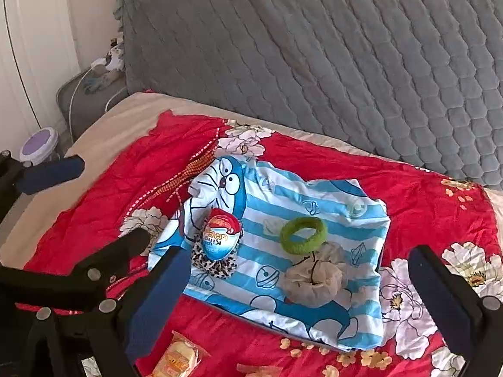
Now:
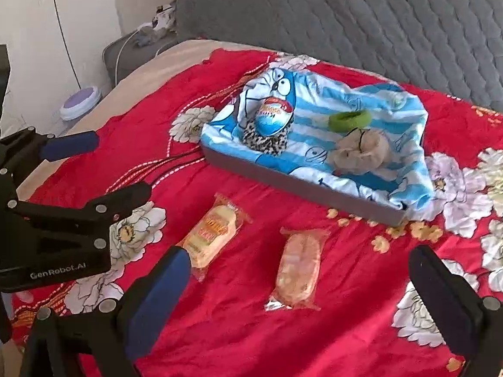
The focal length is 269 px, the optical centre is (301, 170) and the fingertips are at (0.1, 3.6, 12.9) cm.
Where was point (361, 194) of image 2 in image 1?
[311, 337]
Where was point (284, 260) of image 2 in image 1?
out of view
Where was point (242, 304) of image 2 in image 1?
out of view
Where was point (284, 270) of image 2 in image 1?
out of view
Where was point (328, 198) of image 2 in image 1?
[280, 334]
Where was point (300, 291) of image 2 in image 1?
out of view
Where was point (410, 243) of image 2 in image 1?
[360, 370]
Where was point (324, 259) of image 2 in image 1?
out of view
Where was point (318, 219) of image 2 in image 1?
[272, 351]
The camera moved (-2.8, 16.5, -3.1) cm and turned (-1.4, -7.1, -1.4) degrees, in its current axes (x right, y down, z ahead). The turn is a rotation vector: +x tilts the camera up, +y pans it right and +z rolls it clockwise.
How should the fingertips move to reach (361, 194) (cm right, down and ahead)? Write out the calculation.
In image 1: (311, 337)
Lens distortion: too large to triangulate
Depth by eye ≈ 30.7 cm
Right of the camera ≈ 7.1 cm
Down from the camera ≈ 2.9 cm
Offset = (right, down, depth) - fingertips = (7.1, 2.9, 30.7) - (0.1, 3.6, 12.9) = (7.0, -0.7, 17.8) cm
Is that point where the fingertips would close? no
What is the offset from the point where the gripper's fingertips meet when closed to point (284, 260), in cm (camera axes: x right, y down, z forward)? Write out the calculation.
In image 1: out of view, so can't triangulate
Depth by eye ≈ 26.7 cm
Right of the camera ≈ -1.7 cm
Down from the camera ≈ 9.4 cm
Offset = (right, down, depth) - fingertips = (-1.7, 9.4, 26.7) - (0.1, 3.6, 12.9) = (-1.8, 5.8, 13.8) cm
Is that point where the fingertips would close? no
